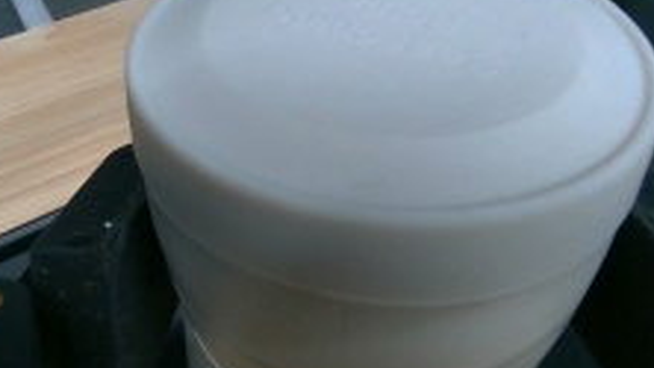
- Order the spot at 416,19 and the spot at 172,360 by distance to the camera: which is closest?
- the spot at 416,19
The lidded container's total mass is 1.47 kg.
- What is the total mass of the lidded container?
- 1.47 kg
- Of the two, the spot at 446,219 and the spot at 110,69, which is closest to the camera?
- the spot at 446,219
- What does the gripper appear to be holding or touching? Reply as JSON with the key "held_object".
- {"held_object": "white lidded container"}
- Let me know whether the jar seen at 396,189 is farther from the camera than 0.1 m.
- no
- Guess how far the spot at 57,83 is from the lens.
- 0.314 m
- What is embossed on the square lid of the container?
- The lid is round; faint raised lettering
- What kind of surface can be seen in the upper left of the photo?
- Light wood-grain surface
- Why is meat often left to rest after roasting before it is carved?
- Resting helps the meat keep more of its juices when it is cut.
